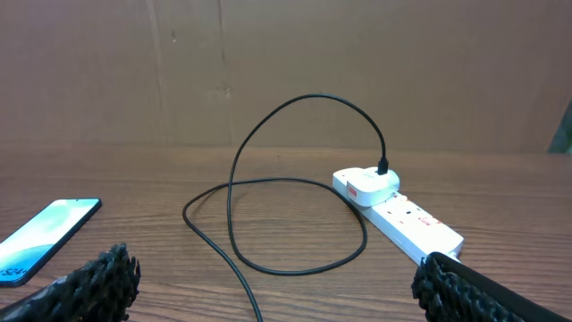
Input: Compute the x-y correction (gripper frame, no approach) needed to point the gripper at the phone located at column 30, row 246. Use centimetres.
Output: left 31 cm / down 17 cm
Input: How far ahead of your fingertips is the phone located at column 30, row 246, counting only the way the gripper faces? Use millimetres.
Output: 206 mm
